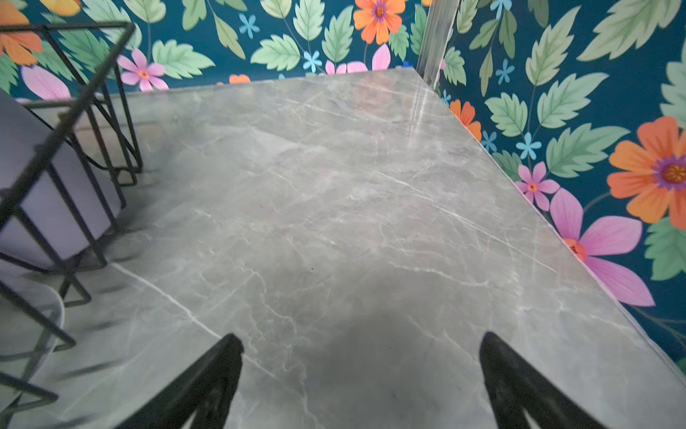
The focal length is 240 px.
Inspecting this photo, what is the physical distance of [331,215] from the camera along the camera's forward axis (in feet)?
0.77

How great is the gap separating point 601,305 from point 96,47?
2.097 feet

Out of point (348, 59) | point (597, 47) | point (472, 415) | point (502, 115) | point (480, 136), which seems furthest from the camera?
point (348, 59)

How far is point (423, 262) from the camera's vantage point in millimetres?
210

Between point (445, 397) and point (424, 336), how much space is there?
0.03 m

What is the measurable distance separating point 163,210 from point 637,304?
0.47 metres

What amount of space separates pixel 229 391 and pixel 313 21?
444 millimetres

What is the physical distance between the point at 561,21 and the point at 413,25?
0.23 meters

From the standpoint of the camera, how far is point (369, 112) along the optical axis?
0.34 m

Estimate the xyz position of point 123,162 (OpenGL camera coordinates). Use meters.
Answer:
(-0.256, 0.045, -0.259)

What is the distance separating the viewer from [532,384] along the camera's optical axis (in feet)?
0.22

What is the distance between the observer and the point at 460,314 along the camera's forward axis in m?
0.19

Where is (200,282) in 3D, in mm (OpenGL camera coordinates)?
(-125, -55, -189)

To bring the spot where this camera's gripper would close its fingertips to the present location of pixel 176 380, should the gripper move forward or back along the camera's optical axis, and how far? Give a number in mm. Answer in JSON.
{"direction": "back", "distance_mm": 23}

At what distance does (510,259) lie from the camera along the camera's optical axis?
0.711ft

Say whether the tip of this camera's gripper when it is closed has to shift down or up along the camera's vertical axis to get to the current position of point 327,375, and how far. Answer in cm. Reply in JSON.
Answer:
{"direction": "down", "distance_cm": 5.3}

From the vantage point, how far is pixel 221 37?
1.181 ft

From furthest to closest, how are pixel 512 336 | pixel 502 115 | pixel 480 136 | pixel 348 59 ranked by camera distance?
pixel 348 59
pixel 480 136
pixel 502 115
pixel 512 336

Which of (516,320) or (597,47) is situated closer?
(516,320)

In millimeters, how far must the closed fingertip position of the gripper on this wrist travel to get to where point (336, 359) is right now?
85

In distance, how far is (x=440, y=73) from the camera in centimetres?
46.5

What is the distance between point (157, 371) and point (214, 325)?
0.122 feet

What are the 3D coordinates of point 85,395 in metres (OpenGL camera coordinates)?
(-0.165, -0.106, -0.145)

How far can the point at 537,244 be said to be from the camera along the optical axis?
8.93 inches

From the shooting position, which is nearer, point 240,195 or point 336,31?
point 240,195

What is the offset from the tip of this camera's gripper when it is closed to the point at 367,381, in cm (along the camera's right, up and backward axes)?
(0.6, -5.7, -6.3)

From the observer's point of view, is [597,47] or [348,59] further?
[348,59]
